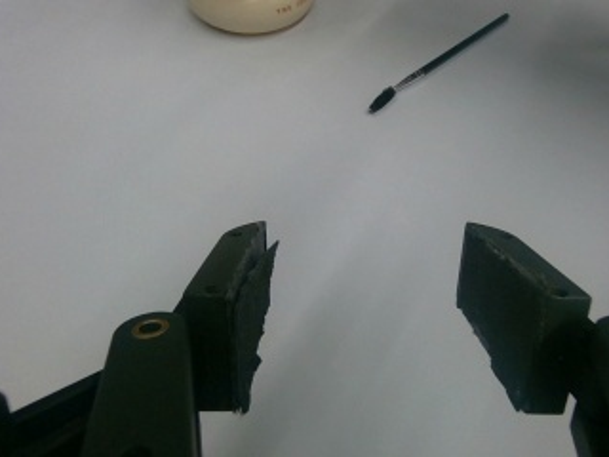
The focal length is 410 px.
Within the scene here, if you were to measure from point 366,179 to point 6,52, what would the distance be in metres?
0.271

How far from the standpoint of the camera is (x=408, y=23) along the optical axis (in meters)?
0.325

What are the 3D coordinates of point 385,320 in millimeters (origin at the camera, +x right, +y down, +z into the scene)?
(40, 46, 202)

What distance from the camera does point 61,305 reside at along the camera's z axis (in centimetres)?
20.7

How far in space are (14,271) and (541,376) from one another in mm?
238

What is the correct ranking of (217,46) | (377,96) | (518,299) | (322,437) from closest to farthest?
1. (518,299)
2. (322,437)
3. (377,96)
4. (217,46)

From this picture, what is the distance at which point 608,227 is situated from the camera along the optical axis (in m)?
0.229

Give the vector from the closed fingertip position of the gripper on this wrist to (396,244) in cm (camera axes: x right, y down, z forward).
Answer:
(3.4, 0.1, 11.1)

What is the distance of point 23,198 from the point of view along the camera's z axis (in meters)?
0.239

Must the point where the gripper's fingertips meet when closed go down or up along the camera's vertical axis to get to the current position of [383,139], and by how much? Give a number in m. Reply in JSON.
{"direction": "up", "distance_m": 0.064}

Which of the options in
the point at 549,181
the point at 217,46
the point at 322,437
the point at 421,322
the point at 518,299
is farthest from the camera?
the point at 217,46

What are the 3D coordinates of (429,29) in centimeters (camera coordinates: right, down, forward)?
(9.9, -15.8, 32.2)

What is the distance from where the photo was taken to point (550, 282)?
0.070 m

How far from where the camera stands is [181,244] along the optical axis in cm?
22.4

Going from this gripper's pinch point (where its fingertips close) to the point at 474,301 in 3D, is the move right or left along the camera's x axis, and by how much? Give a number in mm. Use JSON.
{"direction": "right", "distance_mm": 22}

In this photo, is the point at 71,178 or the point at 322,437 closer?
the point at 322,437

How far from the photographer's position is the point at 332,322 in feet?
0.662

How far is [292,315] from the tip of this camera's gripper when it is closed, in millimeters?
100

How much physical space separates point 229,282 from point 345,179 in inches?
6.99

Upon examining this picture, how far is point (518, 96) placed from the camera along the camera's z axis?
28.4cm

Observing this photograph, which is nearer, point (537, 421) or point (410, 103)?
point (537, 421)

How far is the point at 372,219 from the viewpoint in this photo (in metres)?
0.232

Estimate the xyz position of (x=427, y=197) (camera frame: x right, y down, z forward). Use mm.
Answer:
(73, -18, 240)

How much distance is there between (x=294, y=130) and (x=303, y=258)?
9.1cm

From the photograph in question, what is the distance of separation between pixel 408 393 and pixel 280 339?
0.064m

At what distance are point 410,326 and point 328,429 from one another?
0.061 metres

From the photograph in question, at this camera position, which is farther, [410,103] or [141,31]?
[141,31]
